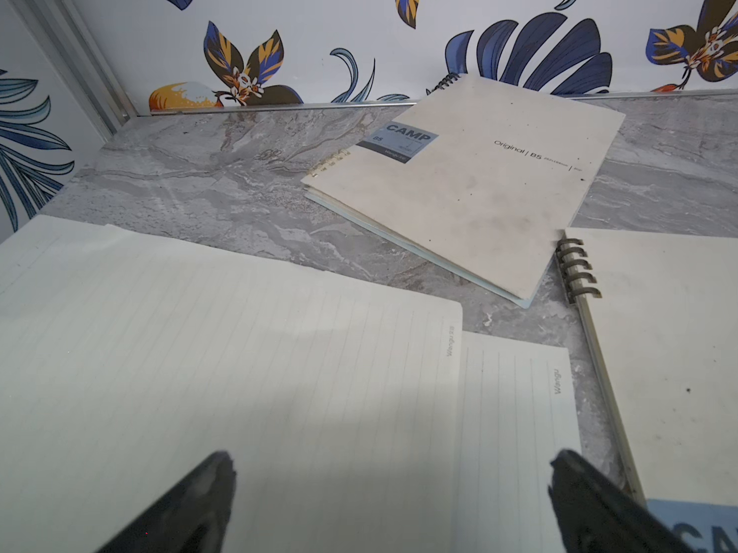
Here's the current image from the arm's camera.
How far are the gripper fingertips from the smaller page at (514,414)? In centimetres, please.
Approx. 8.3 centimetres

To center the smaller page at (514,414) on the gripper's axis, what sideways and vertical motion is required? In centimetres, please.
Right by 5.6 centimetres, down by 3.4 centimetres

